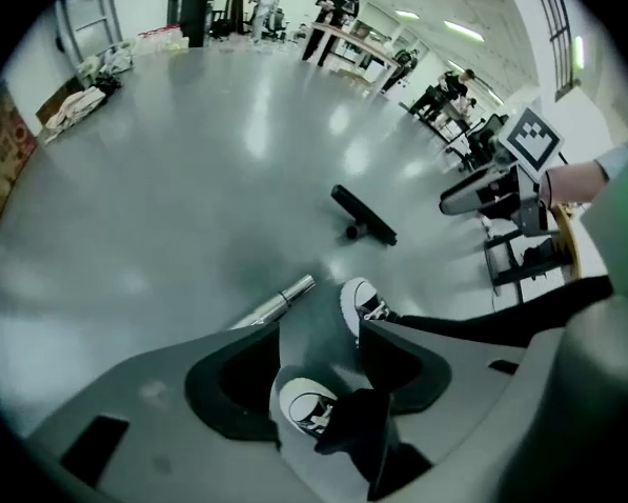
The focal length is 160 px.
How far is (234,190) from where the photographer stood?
38.2 cm

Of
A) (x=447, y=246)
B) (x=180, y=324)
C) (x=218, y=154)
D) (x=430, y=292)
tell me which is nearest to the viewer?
(x=180, y=324)

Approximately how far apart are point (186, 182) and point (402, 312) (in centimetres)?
73.0

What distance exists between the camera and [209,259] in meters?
0.317

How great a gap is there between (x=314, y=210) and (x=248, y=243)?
20.2 cm

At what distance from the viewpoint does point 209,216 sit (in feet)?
1.121

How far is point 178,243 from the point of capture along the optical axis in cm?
29.8

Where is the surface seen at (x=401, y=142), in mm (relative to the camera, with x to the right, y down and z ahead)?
(576, -723, 846)

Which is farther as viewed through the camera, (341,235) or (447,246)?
(447,246)

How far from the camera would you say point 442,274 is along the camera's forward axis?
1.883ft

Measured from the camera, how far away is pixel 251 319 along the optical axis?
29.7 cm

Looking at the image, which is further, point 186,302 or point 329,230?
point 329,230

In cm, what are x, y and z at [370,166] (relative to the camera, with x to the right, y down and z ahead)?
(24.3, -36.4, 61.0)

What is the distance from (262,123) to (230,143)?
175mm

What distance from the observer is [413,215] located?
0.608 metres

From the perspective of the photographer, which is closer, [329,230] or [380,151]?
[329,230]

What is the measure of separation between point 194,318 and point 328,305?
302mm

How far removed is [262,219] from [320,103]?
82.4 cm

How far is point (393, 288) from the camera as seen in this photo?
0.461 meters

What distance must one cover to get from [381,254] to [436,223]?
44.7 centimetres

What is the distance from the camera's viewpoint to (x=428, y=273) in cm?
53.6

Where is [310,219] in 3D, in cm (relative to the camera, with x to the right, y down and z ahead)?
(-0.9, -8.9, 43.6)

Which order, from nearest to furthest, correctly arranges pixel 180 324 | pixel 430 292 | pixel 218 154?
pixel 180 324, pixel 218 154, pixel 430 292
